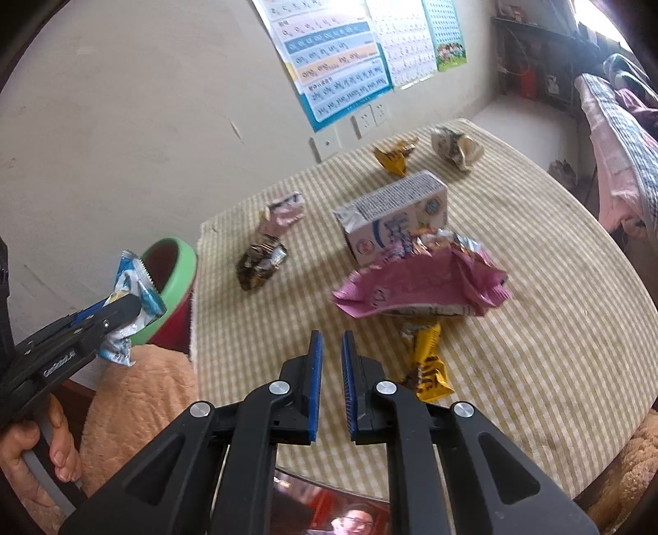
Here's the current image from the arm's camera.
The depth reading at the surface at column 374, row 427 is 63 millimetres.
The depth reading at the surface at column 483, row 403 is 149 millimetres.
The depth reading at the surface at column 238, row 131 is 492 millimetres.
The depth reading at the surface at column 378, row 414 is 68 millimetres.
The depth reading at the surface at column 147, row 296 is 158 millimetres.
